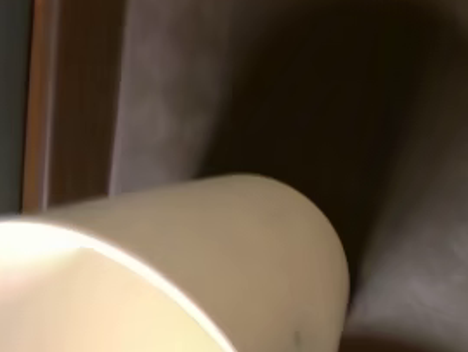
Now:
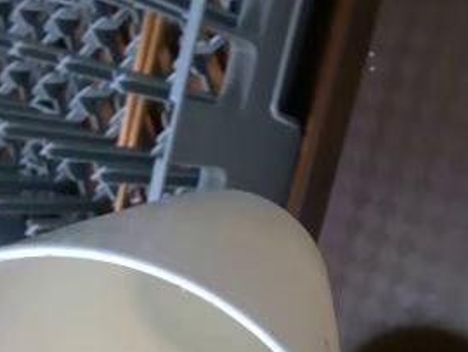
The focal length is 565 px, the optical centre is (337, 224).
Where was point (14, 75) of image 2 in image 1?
out of view
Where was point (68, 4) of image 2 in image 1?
out of view
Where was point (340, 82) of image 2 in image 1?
out of view
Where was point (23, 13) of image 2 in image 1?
out of view
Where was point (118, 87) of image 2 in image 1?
out of view
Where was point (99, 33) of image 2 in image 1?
out of view
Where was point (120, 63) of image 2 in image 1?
out of view
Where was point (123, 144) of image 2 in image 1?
out of view
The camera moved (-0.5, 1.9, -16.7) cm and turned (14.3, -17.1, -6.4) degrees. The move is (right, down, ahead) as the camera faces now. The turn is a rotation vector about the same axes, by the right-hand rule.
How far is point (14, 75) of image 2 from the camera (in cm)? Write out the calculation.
Same point in image 1: out of view, so can't triangulate
Estimated depth ≈ 48.6 cm
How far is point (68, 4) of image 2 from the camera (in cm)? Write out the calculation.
Same point in image 1: out of view, so can't triangulate
Estimated depth ≈ 45.2 cm
